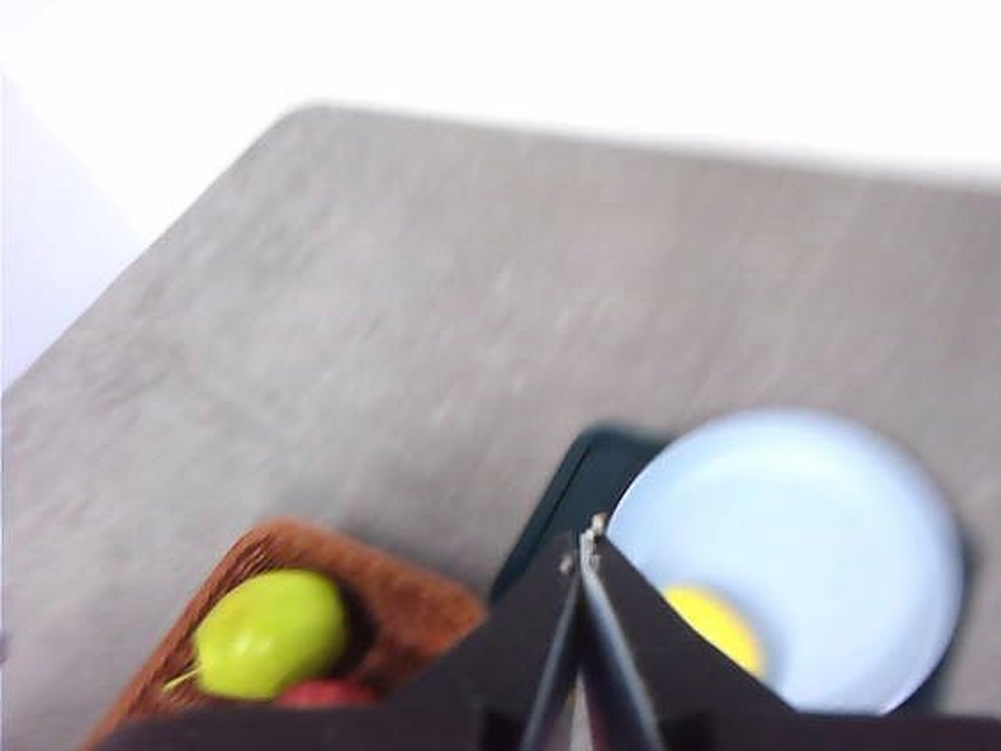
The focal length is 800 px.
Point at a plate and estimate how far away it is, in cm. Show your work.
Location: (799, 515)
Opposite edges: (686, 435), (939, 658)
Span in pixels = √((939 − 686)² + (658 − 435)²) = 337 px
Actual span ≈ 18.8 cm
Distance from the camera = focal length × actual span ÷ span in pixels = 800 × 18.8 ÷ 337 = 44.6 cm
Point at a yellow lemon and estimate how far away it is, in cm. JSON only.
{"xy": [707, 613], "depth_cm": 42.1}
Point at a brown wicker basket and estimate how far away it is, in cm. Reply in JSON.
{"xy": [412, 613], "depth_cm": 48.5}
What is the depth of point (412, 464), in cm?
60.1
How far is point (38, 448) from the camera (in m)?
0.714
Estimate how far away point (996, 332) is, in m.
0.542
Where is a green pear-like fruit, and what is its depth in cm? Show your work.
Location: (274, 632)
Opposite edges: (244, 583), (288, 685)
Span in pixels = √((288 − 244)² + (685 − 583)²) = 111 px
Actual span ≈ 6.7 cm
Distance from the camera = focal length × actual span ÷ span in pixels = 800 × 6.7 ÷ 111 = 48.3 cm
